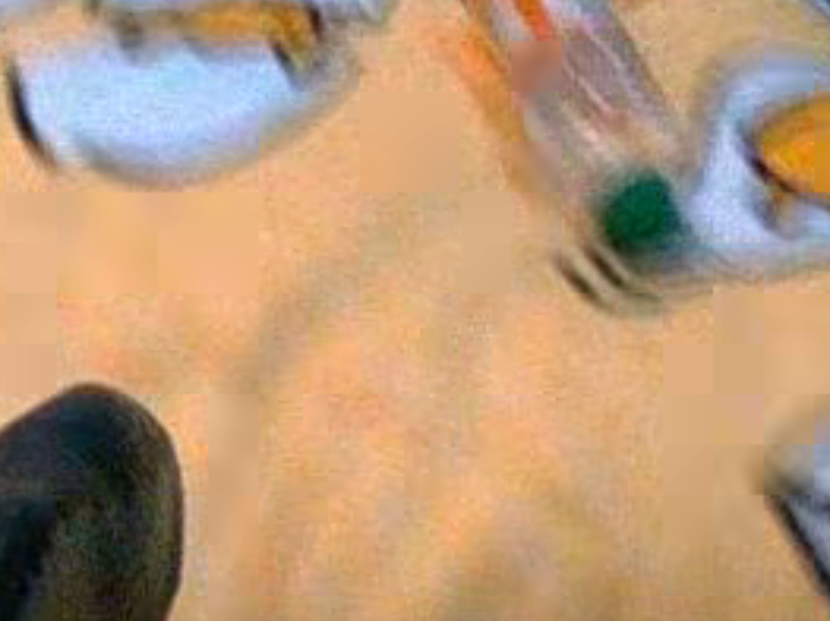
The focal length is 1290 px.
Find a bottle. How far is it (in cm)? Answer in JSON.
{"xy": [604, 137], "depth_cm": 47.2}
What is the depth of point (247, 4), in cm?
56.9
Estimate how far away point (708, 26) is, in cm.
56.5
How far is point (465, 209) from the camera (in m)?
0.434
